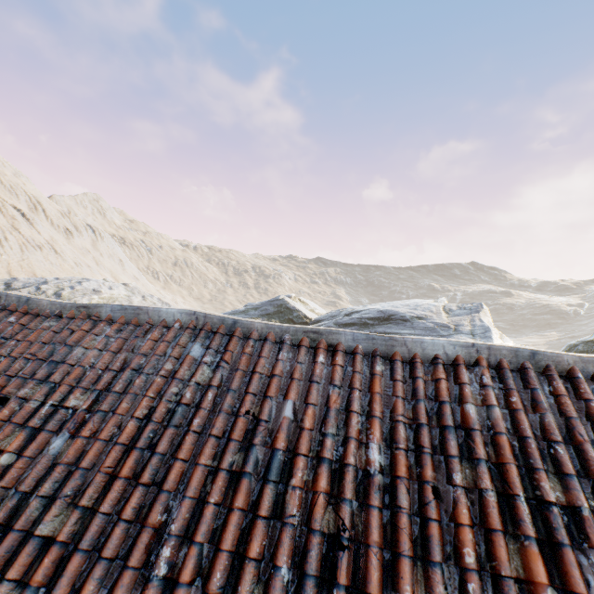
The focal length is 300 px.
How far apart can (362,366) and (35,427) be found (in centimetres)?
302

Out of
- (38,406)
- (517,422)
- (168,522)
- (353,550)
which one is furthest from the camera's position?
(38,406)

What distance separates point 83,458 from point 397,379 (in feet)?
8.87

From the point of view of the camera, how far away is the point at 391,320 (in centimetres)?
1909

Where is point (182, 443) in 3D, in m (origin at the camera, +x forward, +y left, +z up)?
(2.43, 0.94, -1.19)

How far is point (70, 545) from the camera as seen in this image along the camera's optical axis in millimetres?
2018

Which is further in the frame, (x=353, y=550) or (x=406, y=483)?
(x=406, y=483)

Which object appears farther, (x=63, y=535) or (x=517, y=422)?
(x=517, y=422)

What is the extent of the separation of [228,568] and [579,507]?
229cm

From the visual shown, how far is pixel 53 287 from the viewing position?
86.4ft

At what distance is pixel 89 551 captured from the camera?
1.97 meters

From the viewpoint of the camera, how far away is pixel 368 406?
2.58 metres

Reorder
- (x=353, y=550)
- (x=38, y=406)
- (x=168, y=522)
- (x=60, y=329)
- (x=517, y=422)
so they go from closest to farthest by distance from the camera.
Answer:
1. (x=353, y=550)
2. (x=168, y=522)
3. (x=517, y=422)
4. (x=38, y=406)
5. (x=60, y=329)

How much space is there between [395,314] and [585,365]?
17.1 meters

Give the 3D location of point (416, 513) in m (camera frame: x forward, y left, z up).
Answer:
(2.02, -0.81, -1.47)

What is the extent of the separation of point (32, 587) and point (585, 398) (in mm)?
4159

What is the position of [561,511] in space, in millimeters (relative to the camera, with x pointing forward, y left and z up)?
(1948, -1738, -1409)

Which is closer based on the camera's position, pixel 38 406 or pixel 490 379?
pixel 490 379

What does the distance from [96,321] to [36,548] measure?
2239 mm

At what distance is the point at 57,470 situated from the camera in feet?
7.66

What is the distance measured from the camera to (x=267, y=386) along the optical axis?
2.77m

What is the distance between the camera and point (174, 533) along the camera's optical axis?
6.53 feet

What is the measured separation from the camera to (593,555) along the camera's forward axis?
1.76 m
